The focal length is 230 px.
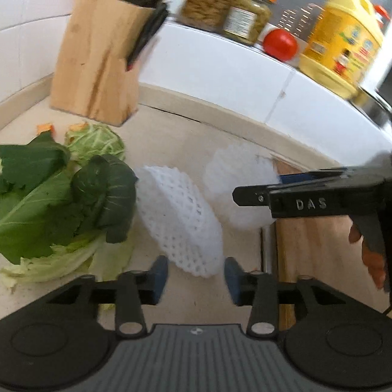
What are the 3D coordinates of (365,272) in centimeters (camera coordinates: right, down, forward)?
(25.5, 11.0, 25.3)

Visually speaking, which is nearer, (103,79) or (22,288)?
(22,288)

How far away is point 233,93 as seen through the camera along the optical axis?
373mm

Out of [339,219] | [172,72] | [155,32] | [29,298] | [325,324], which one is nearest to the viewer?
[325,324]

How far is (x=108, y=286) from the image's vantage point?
8.5 cm

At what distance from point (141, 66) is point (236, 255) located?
14.04 inches

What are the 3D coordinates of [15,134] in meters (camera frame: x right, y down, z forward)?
(-0.277, -0.102, 0.256)

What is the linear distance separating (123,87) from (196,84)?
0.451ft

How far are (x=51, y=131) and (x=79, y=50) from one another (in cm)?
12.5

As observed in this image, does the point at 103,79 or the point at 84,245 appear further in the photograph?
the point at 103,79

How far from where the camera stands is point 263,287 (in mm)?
88

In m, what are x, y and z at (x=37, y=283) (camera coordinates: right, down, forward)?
(-0.139, 0.074, 0.150)

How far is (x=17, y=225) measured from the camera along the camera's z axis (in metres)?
0.130

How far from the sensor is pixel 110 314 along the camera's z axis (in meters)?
0.157

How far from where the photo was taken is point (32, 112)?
298 mm

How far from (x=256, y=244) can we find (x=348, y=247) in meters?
0.156

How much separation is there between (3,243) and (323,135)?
1.647 feet

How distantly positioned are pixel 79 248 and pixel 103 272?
3.0cm

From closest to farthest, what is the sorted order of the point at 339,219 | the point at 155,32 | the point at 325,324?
the point at 325,324, the point at 155,32, the point at 339,219

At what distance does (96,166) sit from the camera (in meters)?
0.184

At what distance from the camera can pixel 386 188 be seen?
96mm

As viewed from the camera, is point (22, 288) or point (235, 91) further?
point (235, 91)

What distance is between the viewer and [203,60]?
0.339 metres
